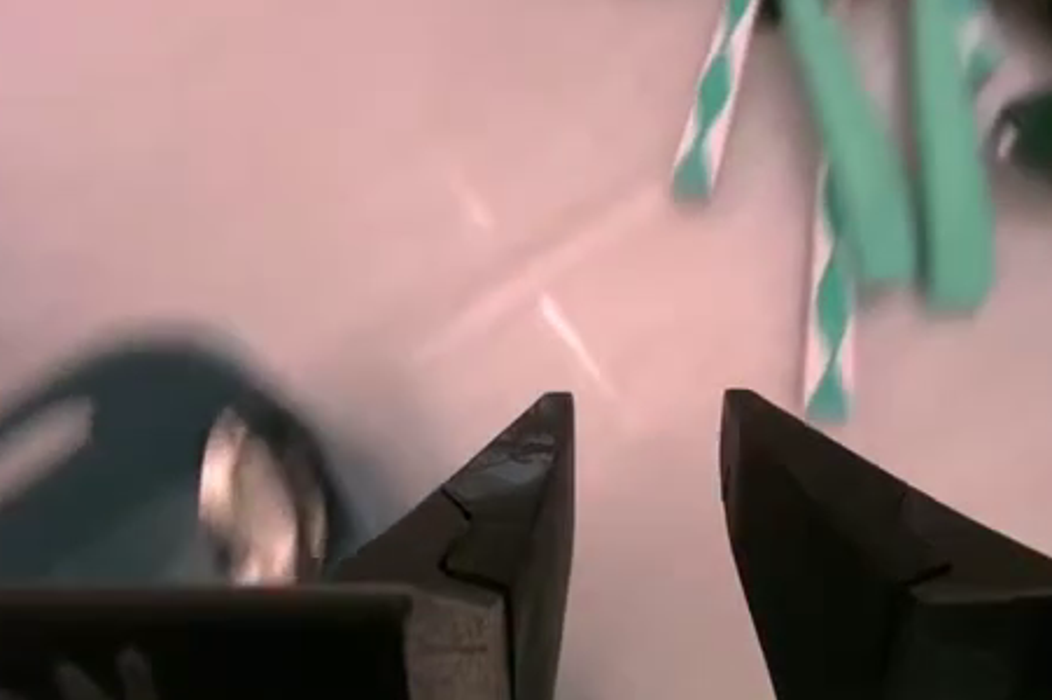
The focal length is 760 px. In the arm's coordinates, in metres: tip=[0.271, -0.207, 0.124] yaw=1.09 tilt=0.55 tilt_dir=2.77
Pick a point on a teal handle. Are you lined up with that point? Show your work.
Teal handle: at (859, 150)
Spot straight below the gripper: (631, 437)
Offset right in the image ≈ 0.070 m
Offset up in the image ≈ 0.084 m
Image right, in the arm's axes = (cos(yaw), sin(yaw)) = (cos(1.09), sin(1.09)) = (0.462, 0.887)
Image up, in the arm's axes = (-sin(yaw), cos(yaw)) = (-0.887, 0.462)
Move = offset right × image right + offset up × image up = 0.070 × (0.462, 0.887) + 0.084 × (-0.887, 0.462) = (-0.042, 0.101) m
Goal = tip + move = (0.271, -0.207) + (-0.042, 0.101) = (0.229, -0.106) m
Length of the move = √((-0.042)² + 0.101²) = 0.109 m
Lined up (within 0.02 m)? 0.109 ≥ 0.02, so no
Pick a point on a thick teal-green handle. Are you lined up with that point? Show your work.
Thick teal-green handle: at (952, 171)
Spot straight below the gripper: (631, 437)
Offset right in the image ≈ 0.098 m
Offset up in the image ≈ 0.078 m
Image right, in the arm's axes = (cos(yaw), sin(yaw)) = (cos(1.09), sin(1.09)) = (0.462, 0.887)
Image up, in the arm's axes = (-sin(yaw), cos(yaw)) = (-0.887, 0.462)
Move = offset right × image right + offset up × image up = 0.098 × (0.462, 0.887) + 0.078 × (-0.887, 0.462) = (-0.024, 0.123) m
Goal = tip + move = (0.271, -0.207) + (-0.024, 0.123) = (0.247, -0.084) m
Length of the move = √((-0.024)² + 0.123²) = 0.125 m
Lined up (within 0.02 m)? 0.125 ≥ 0.02, so no
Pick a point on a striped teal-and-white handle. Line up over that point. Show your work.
Striped teal-and-white handle: at (705, 138)
Spot straight below the gripper: (631, 437)
Offset right in the image ≈ 0.024 m
Offset up in the image ≈ 0.094 m
Image right, in the arm's axes = (cos(yaw), sin(yaw)) = (cos(1.09), sin(1.09)) = (0.462, 0.887)
Image up, in the arm's axes = (-sin(yaw), cos(yaw)) = (-0.887, 0.462)
Move = offset right × image right + offset up × image up = 0.024 × (0.462, 0.887) + 0.094 × (-0.887, 0.462) = (-0.072, 0.065) m
Goal = tip + move = (0.271, -0.207) + (-0.072, 0.065) = (0.199, -0.142) m
Length of the move = √((-0.072)² + 0.065²) = 0.097 m
Lined up before moving (within 0.02 m)? 0.097 ≥ 0.02, so no
